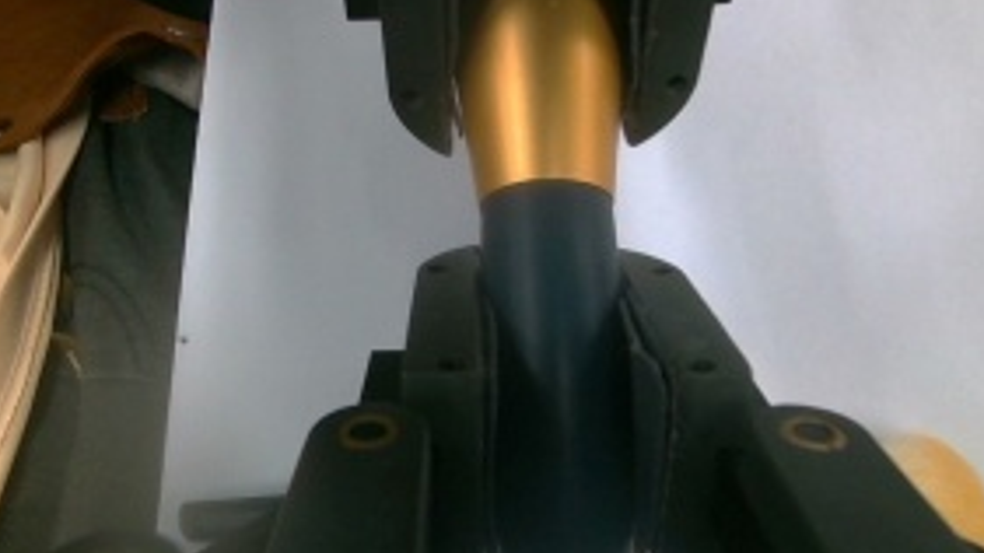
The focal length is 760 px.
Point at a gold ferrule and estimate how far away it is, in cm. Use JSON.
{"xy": [541, 82], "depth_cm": 8.5}
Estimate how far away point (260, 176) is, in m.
0.207
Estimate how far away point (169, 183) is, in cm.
30.4
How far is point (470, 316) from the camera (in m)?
0.082
